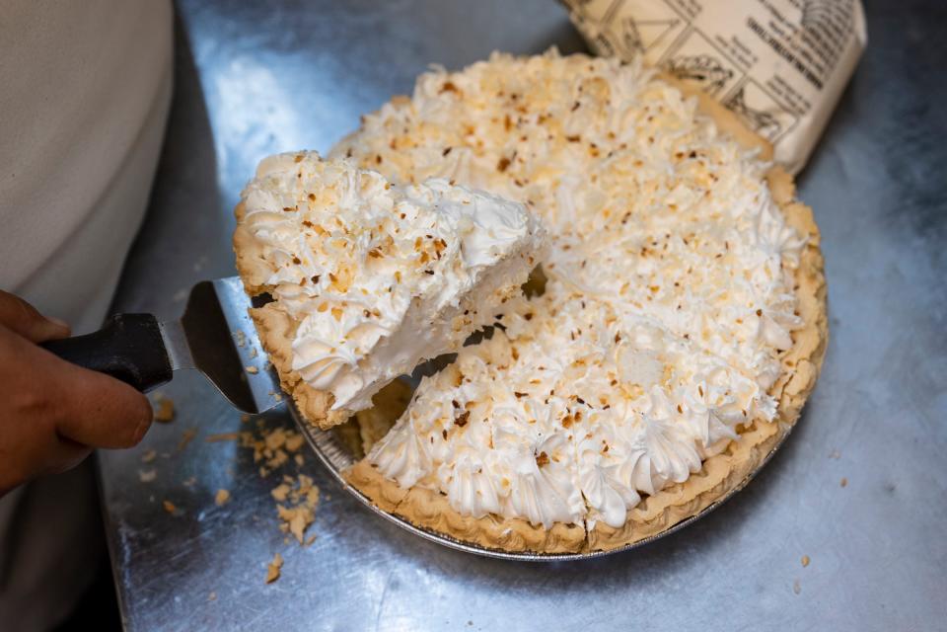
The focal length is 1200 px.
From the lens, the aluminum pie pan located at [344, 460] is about 58.8 cm away.
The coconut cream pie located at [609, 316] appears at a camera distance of 59.1 cm.
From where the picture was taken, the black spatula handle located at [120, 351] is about 52.1 cm away.
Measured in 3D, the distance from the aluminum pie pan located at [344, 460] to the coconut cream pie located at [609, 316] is 14.8 cm.
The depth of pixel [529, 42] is 76.9 cm.
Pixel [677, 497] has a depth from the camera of 56.4 cm.
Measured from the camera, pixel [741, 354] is 57.8 cm away.
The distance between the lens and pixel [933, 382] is 66.0 cm.
